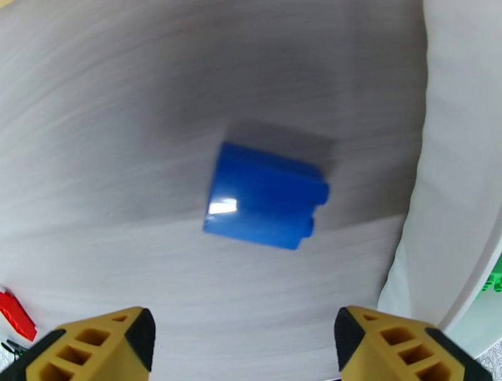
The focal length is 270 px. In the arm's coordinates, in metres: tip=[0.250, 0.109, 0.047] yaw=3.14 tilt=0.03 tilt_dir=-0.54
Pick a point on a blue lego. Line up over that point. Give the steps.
Blue lego: pixel (265, 196)
Spot straight below the gripper: (256, 259)
Error right in the image ≈ 0.003 m
Error up in the image ≈ 0.043 m
Image right, in the arm's axes = (cos(yaw), sin(yaw)) = (cos(3.14), sin(3.14)) = (-1.000, 0.002)
Image up, in the arm's axes = (-sin(yaw), cos(yaw)) = (-0.002, -1.000)
Move = error right · image right + error up · image up = 0.003 · (-1.000, 0.002) + 0.043 · (-0.002, -1.000) = (-0.003, -0.043) m
Goal = tip + move = (0.250, 0.109) + (-0.003, -0.043) = (0.247, 0.066) m
Distance to move = √((-0.003)² + (-0.043)²) = 0.043 m
Lined up already (within 0.02 m)? 0.043 ≥ 0.02, so no
